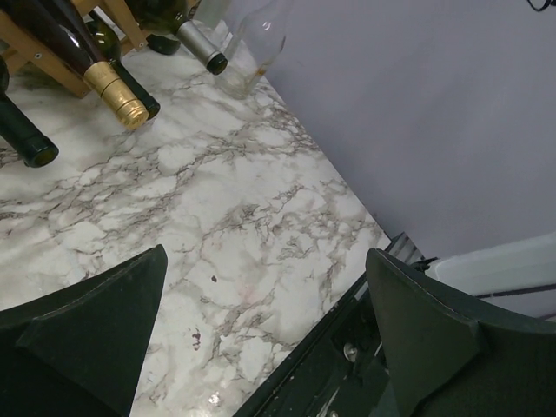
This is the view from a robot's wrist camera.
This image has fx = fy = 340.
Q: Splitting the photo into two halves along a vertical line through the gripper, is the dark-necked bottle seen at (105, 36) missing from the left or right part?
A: right
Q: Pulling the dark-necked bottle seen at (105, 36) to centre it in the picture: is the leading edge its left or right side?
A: right
